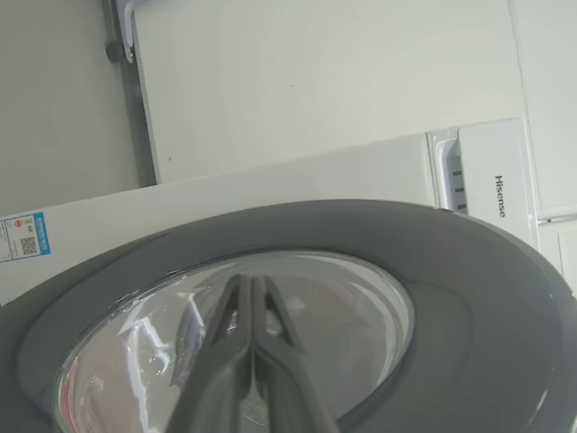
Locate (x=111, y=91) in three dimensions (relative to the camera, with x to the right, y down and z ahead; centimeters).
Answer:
(-45.5, -32.3, 95.5)

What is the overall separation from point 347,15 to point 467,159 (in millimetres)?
589

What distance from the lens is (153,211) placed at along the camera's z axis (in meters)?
0.478

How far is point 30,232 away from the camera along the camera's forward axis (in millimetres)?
501

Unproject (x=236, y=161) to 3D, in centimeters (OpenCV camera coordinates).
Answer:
(-12.2, -13.2, 91.5)

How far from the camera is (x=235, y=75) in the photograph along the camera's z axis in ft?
2.954

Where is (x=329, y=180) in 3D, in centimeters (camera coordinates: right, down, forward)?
(4.4, -4.0, 44.0)

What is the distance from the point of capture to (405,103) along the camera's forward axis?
0.861m

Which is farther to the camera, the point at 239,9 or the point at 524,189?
the point at 239,9

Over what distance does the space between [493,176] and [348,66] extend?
21.44 inches

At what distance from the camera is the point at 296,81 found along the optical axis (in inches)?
34.89

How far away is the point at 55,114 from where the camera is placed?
2.387ft

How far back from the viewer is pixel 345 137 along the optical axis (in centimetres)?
88.2

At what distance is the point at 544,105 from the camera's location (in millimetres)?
827

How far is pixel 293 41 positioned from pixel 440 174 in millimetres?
594

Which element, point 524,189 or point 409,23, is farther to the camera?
point 409,23

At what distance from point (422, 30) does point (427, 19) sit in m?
0.025

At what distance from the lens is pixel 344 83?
0.874 m

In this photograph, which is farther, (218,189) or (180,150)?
(180,150)

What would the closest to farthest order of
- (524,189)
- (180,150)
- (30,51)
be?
(524,189)
(30,51)
(180,150)

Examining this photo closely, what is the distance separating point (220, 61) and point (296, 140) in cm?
26.1

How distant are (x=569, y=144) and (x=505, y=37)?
25.0 cm

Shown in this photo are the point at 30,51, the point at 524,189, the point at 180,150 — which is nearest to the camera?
the point at 524,189
